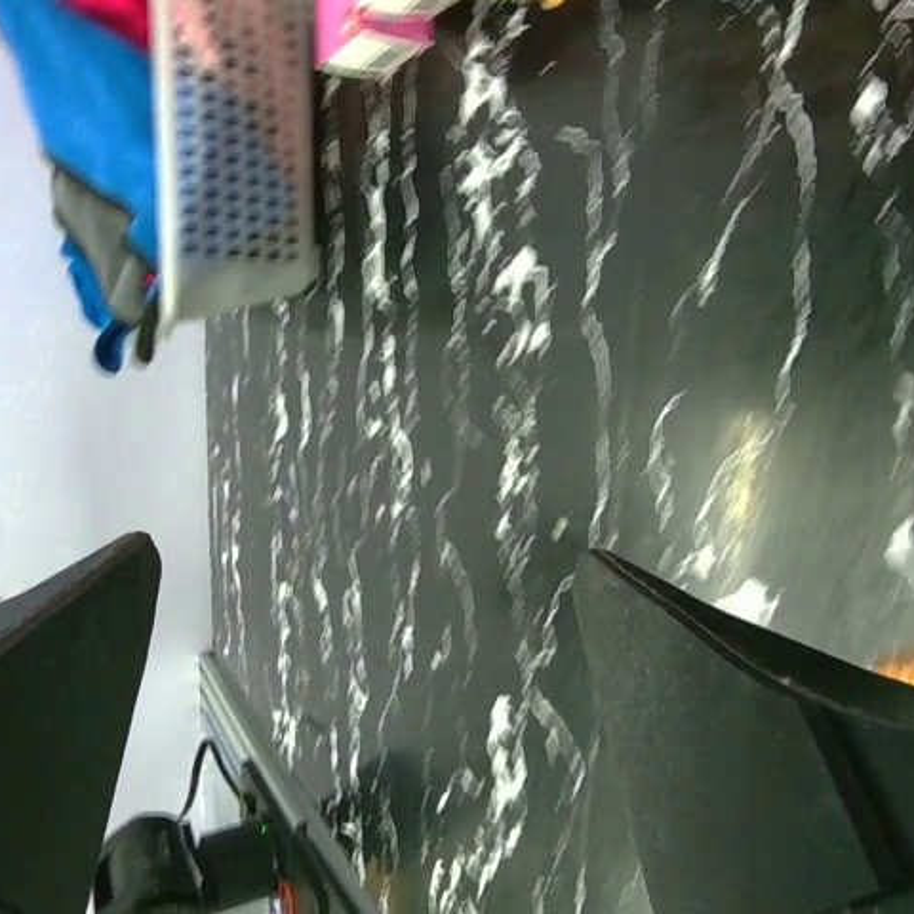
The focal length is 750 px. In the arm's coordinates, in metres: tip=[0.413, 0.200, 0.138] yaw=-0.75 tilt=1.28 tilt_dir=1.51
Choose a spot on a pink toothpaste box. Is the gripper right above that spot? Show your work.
Pink toothpaste box: at (370, 42)
Going straight down, the gripper lands at: (776, 525)
Error right in the picture ≈ -0.125 m
Error up in the picture ≈ 0.176 m
Picture right, in the arm's axes = (cos(yaw), sin(yaw)) = (cos(-0.75), sin(-0.75)) = (0.732, -0.682)
Picture up, in the arm's axes = (-sin(yaw), cos(yaw)) = (0.682, 0.732)
Move = error right · picture right + error up · picture up = -0.125 · (0.732, -0.682) + 0.176 · (0.682, 0.732) = (0.029, 0.214) m
Target = tip + move = (0.413, 0.200) + (0.029, 0.214) = (0.442, 0.414) m
Length of the move = √(0.029² + 0.214²) = 0.216 m
Lined up (within 0.02 m)? 0.216 ≥ 0.02, so no
